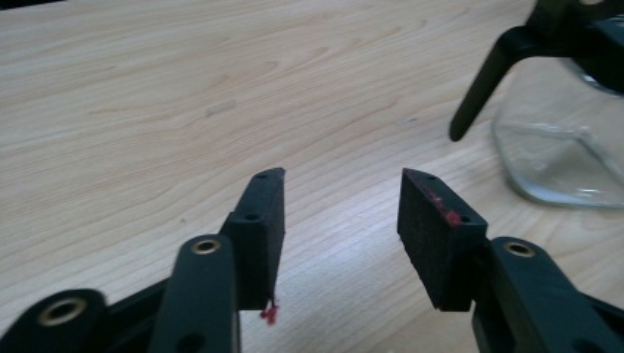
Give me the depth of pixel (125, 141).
0.198 meters

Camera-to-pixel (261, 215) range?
0.076 meters

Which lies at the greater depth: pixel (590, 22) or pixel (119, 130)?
Pixel (119, 130)

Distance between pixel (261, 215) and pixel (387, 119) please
0.158 meters

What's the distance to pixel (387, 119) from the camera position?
0.213 meters

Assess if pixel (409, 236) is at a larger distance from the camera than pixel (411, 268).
No

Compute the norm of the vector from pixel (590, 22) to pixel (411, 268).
0.119 meters

